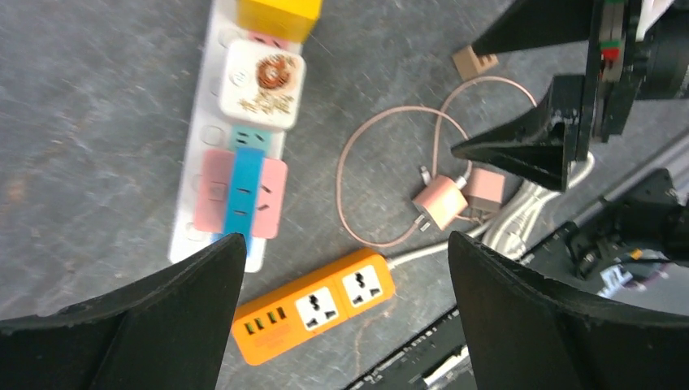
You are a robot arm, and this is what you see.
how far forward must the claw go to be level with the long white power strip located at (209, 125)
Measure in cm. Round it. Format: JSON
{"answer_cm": 15}
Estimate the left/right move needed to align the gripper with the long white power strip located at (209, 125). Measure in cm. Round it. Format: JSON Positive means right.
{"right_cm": -12}
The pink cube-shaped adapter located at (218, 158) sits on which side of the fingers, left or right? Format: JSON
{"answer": "left"}
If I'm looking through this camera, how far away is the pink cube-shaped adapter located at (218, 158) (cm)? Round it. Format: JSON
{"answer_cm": 25}
